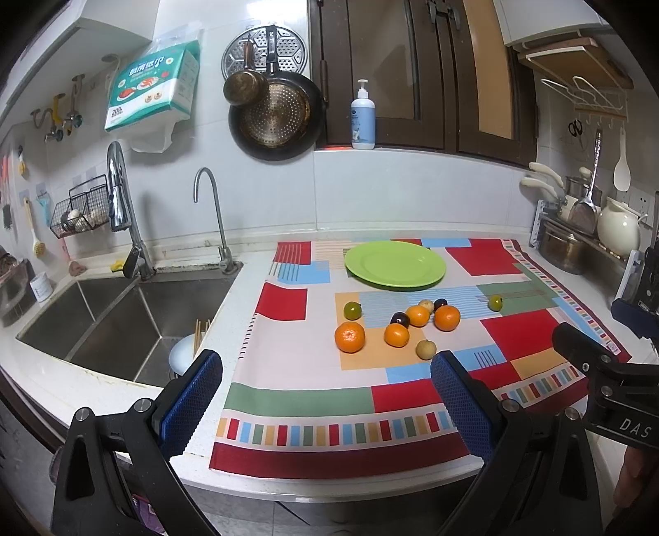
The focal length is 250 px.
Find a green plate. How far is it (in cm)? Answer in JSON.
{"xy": [387, 263], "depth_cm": 54.8}
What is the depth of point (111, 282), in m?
0.568
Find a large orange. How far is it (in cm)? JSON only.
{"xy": [396, 335], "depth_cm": 32.5}
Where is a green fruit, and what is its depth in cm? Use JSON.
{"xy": [351, 309], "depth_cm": 38.5}
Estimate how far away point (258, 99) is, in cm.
43.5
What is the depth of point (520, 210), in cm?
61.6
